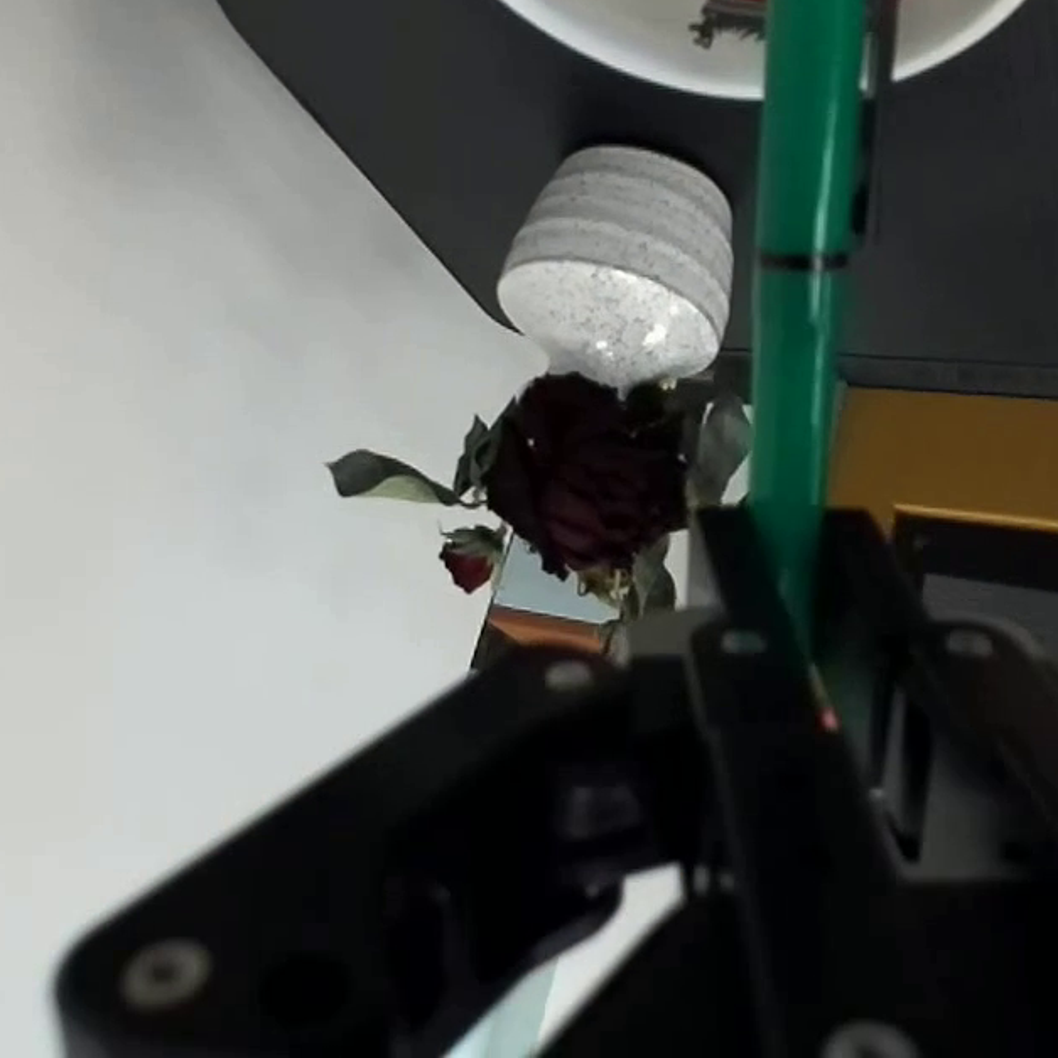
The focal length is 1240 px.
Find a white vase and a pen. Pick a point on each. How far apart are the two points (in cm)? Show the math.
White vase: pixel (620, 255), depth: about 37.4 cm
Pen: pixel (805, 147), depth: about 14.2 cm
Gap in the image plane: about 2.6 cm
Depth gap = 37.4 - 14.2 = 23.2 cm
Total distance = sqrt(gap in the image plane^2 + depth gap^2) = sqrt(2.6^2 + 23.2^2) = 23.3 cm
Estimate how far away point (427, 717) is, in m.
0.114
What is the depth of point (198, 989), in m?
0.083
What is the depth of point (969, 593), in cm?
222.0
